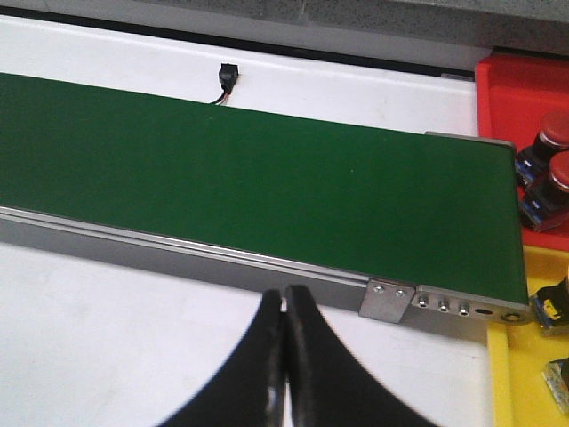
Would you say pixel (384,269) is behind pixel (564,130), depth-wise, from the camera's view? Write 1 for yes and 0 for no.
0
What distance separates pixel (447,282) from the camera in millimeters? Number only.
314
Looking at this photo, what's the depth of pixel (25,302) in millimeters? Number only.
382
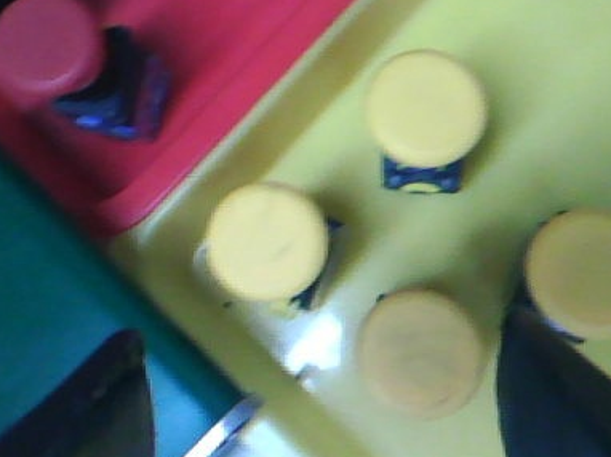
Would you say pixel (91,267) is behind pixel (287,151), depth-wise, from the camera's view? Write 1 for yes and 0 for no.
0
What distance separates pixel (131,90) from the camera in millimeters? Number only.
300
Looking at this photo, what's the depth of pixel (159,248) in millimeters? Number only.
306
